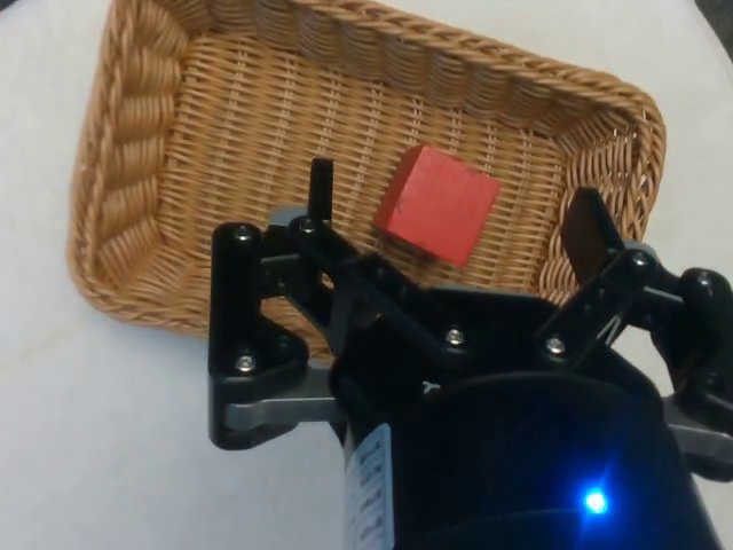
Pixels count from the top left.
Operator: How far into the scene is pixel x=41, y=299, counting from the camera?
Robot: Approx. 0.416 metres
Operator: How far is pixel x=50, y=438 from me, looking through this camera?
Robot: Approx. 0.428 metres
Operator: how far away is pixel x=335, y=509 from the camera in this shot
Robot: Approx. 0.460 metres
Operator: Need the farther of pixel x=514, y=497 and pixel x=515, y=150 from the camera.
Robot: Pixel x=515, y=150
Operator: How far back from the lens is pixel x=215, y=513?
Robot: Approx. 0.450 metres
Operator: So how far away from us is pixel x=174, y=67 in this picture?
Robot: Approx. 0.392 metres
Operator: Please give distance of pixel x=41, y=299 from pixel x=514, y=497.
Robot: Approx. 0.381 metres
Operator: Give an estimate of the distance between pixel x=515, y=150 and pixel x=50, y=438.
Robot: Approx. 0.335 metres
